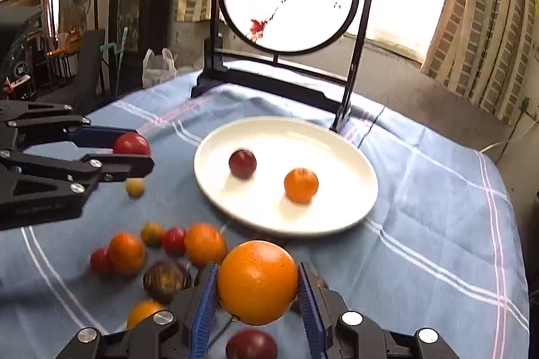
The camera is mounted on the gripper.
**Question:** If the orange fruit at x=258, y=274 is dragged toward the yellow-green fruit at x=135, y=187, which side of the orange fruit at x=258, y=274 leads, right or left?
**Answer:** left

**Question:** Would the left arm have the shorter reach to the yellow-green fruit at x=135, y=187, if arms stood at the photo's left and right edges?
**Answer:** yes

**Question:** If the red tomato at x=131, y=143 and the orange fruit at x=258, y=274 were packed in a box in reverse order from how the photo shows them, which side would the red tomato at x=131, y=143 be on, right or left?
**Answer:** right

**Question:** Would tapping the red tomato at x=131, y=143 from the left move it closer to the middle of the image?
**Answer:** yes

